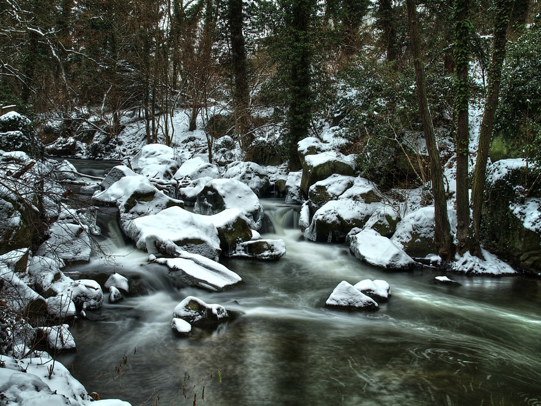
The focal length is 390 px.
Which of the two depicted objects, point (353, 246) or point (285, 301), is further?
point (353, 246)

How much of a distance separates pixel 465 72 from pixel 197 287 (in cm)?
796

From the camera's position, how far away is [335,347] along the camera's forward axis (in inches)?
233

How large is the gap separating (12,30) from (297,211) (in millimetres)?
9530

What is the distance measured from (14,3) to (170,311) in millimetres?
5913

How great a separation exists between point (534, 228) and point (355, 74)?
358 inches

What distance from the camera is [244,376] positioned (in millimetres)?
5024

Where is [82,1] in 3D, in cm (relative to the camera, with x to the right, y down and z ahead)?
(-617, -660, 1250)

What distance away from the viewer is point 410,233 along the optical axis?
10.5m

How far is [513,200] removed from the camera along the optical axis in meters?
9.63

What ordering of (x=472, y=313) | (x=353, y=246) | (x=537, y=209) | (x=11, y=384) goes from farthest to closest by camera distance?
(x=353, y=246) > (x=537, y=209) > (x=472, y=313) > (x=11, y=384)

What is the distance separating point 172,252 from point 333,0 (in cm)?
1561

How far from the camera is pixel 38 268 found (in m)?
6.35

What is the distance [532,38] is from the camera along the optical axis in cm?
1003

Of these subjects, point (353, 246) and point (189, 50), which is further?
point (189, 50)

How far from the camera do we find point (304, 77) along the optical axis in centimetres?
1693

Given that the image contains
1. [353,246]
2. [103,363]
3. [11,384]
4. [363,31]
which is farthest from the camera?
[363,31]

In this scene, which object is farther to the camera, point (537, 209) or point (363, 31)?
point (363, 31)

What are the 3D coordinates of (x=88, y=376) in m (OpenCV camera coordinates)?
(-2.30, 2.19, 4.84)

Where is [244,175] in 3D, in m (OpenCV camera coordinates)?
(-1.12, -1.15, 16.35)

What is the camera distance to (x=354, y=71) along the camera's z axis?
15602 mm

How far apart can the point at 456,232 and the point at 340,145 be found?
638 cm

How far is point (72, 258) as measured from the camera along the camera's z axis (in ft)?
26.3
